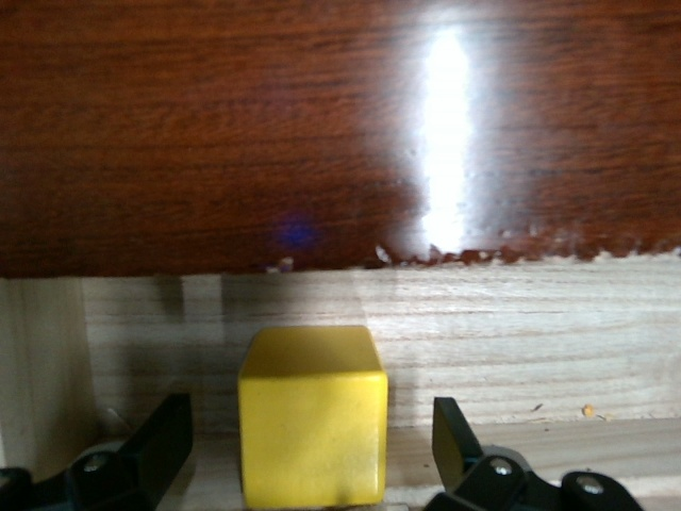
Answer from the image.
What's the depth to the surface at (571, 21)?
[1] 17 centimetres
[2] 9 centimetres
2
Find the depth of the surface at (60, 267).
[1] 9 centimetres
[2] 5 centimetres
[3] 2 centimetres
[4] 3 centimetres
1
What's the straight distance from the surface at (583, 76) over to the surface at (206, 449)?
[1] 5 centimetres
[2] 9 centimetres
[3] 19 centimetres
3
